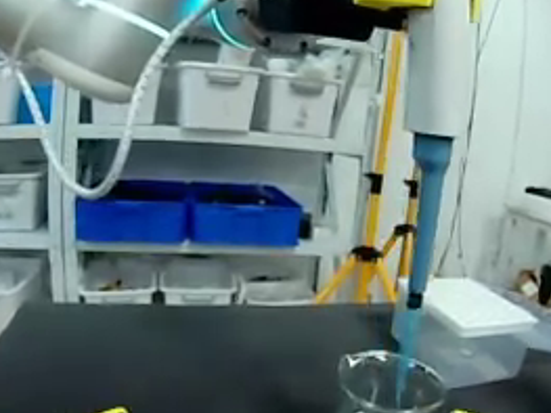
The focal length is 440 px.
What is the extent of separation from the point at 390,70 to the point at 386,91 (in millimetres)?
85

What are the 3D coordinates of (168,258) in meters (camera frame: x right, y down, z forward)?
(-0.472, 0.224, 1.906)

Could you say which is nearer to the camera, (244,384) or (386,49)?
(244,384)

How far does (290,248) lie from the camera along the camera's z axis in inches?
66.81

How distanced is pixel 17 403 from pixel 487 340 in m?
0.407

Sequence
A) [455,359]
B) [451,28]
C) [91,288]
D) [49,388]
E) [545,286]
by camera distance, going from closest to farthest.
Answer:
[451,28], [49,388], [455,359], [545,286], [91,288]

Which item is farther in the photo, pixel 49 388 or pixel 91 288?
pixel 91 288

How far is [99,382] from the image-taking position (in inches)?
13.04

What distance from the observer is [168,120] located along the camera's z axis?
1.695m

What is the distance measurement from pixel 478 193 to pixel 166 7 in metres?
2.478

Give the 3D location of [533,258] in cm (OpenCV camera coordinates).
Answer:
(169.6, 30.3, 255.1)

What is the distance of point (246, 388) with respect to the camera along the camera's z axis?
1.143 ft

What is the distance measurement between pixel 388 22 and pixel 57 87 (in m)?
1.486

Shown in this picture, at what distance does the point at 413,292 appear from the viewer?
21.7 centimetres

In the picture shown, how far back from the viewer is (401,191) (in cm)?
232.1

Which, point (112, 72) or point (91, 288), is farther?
point (91, 288)

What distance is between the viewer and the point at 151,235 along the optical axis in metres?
1.579

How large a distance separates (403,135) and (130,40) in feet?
6.815

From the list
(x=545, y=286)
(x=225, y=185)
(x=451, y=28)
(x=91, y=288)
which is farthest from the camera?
(x=225, y=185)

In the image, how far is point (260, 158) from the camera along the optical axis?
86.35 inches

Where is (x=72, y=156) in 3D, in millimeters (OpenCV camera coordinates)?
(-741, -200, 1497)

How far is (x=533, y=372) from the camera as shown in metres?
0.387

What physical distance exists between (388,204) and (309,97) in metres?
0.925
